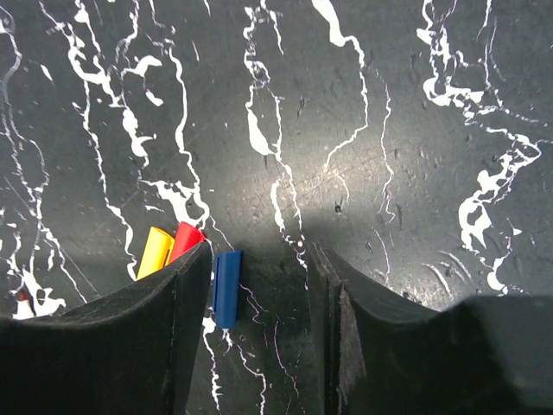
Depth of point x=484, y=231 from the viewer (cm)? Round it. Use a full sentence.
The depth of point x=484, y=231 is 18 centimetres.
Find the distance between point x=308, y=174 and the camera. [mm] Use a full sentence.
From the viewpoint of this photo, point x=308, y=174 is 187 millimetres away.
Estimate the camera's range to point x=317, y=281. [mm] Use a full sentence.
Relative to the camera, point x=317, y=281 sits at a depth of 125 millimetres.
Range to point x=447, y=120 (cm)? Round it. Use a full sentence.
Relative to the camera, point x=447, y=120 sits at a depth of 18 centimetres.
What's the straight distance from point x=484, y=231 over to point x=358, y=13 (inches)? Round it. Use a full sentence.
distance from point x=484, y=231 to point x=358, y=13 is roughly 5 inches
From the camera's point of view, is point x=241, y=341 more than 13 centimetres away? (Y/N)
Y.
